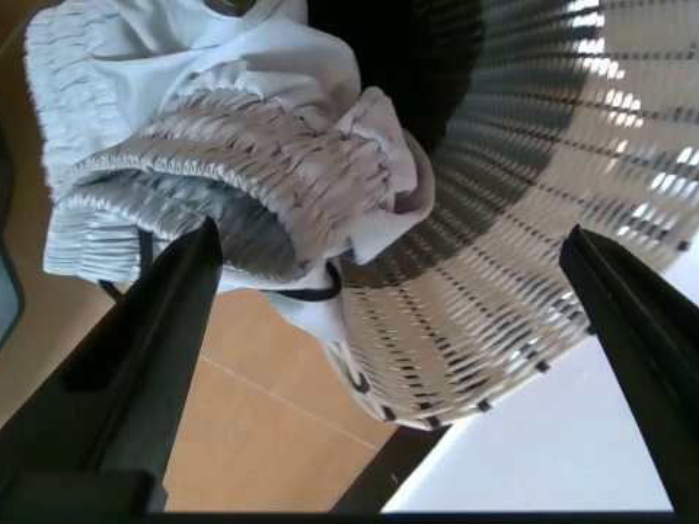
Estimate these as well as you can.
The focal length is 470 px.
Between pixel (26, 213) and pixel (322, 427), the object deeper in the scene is pixel (322, 427).
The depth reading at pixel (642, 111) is 33.2 centimetres.
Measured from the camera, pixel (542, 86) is 40.5 centimetres away.
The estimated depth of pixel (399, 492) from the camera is 93.3 centimetres.
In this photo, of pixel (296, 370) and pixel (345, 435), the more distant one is pixel (345, 435).
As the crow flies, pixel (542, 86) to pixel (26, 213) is 54.4 centimetres.
